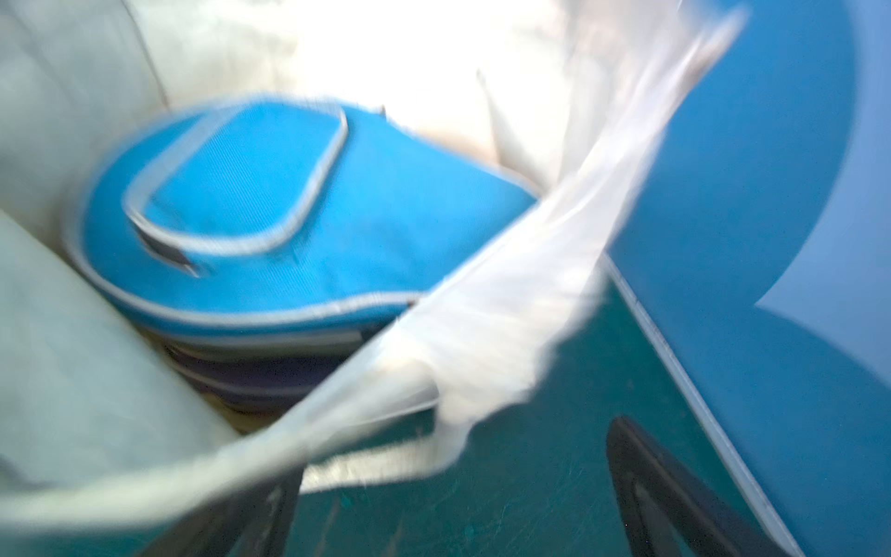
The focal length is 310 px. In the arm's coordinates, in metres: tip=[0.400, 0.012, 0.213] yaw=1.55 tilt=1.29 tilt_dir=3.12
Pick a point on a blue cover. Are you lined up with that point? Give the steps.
Blue cover: at (386, 217)
Spot straight below the gripper: (443, 551)
Error right in the picture ≈ -0.037 m
Error up in the picture ≈ 0.125 m
Picture right, in the arm's axes = (cos(yaw), sin(yaw)) = (cos(1.55), sin(1.55)) = (0.021, 1.000)
Picture up, in the arm's axes = (-sin(yaw), cos(yaw)) = (-1.000, 0.021)
Move = error right × picture right + error up × picture up = -0.037 × (0.021, 1.000) + 0.125 × (-1.000, 0.021) = (-0.126, -0.034) m
New position = tip + move = (0.400, 0.012) + (-0.126, -0.034) = (0.274, -0.022) m
Distance to move = √((-0.126)² + (-0.034)²) = 0.131 m
Lined up (within 0.02 m)? 0.131 ≥ 0.02, so no
